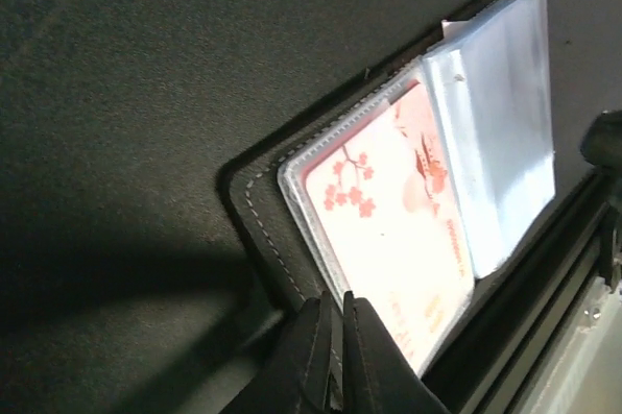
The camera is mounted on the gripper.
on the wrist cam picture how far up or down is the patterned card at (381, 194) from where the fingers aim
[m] up 0.017 meters
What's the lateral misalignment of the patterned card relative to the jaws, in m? right 0.012 meters
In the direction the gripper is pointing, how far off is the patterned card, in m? 0.029 meters
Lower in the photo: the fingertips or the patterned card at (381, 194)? the fingertips
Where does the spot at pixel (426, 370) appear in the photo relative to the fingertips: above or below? below
